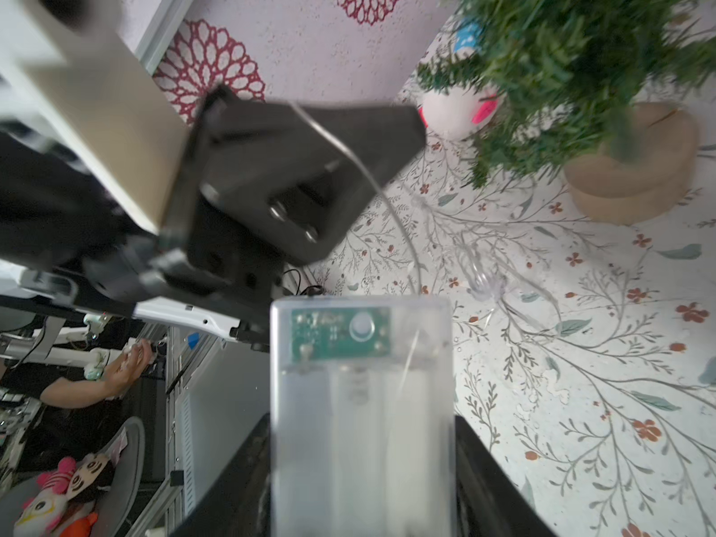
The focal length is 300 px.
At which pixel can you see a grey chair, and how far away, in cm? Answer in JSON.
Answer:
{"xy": [132, 466], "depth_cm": 97.5}

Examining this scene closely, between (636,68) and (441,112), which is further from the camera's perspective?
(441,112)

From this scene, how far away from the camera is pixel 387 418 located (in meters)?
0.075

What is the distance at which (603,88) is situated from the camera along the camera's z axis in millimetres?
168

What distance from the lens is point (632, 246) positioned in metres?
0.282

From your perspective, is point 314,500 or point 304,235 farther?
point 304,235

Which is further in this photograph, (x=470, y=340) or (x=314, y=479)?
(x=470, y=340)

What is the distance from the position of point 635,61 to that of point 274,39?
56.5 centimetres

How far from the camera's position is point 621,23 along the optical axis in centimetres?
16.1

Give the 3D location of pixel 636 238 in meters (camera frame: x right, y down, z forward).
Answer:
(0.268, -0.027, 0.282)

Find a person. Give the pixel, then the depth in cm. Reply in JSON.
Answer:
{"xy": [77, 388], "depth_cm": 98.4}

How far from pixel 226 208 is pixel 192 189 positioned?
0.046ft

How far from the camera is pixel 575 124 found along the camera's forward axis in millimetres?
153

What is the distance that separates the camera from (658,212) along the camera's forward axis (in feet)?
0.897

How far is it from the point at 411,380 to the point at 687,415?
29.3 cm

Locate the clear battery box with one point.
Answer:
[362,353]

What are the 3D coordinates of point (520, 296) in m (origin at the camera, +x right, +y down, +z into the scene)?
(0.183, 0.029, 0.335)

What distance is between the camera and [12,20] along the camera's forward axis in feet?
0.209

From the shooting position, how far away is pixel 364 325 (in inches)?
3.03

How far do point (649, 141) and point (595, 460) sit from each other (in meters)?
0.263
